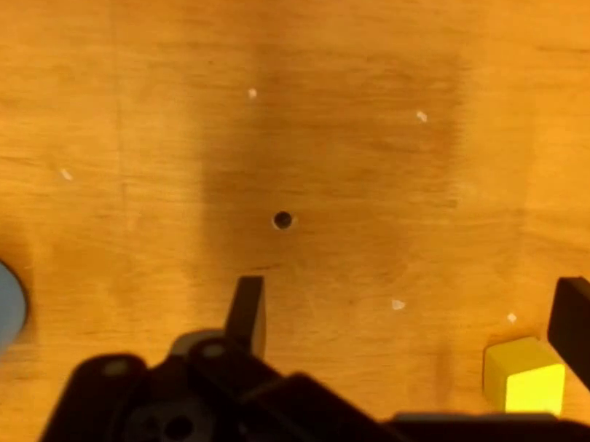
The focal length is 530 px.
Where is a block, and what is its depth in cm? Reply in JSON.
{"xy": [523, 367], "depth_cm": 27.7}
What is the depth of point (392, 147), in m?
0.27
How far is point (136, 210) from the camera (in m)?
0.28
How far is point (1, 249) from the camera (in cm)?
27.9
